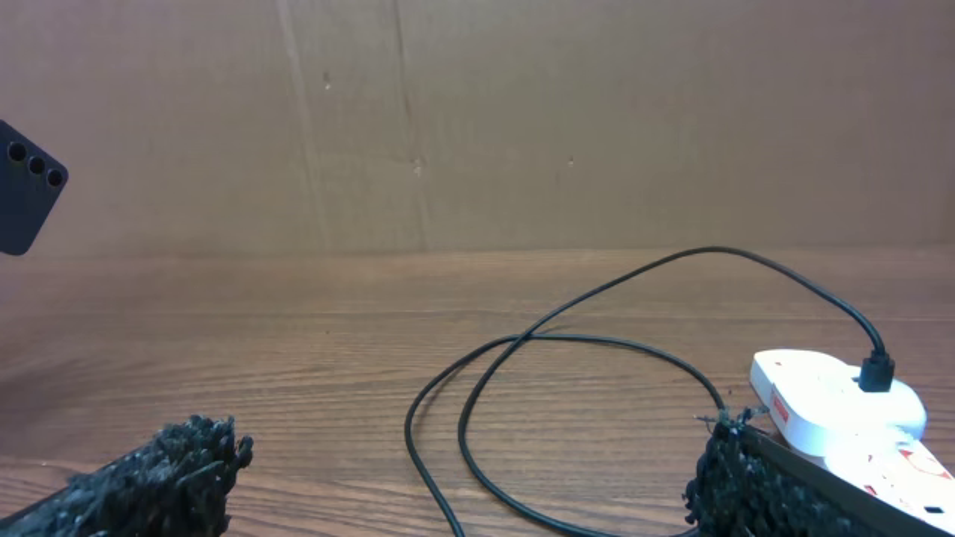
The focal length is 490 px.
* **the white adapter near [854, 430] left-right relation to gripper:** Right.
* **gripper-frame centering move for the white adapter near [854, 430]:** 20.9 cm to the right and 12.1 cm down.
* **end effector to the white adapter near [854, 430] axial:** 13.2 cm.
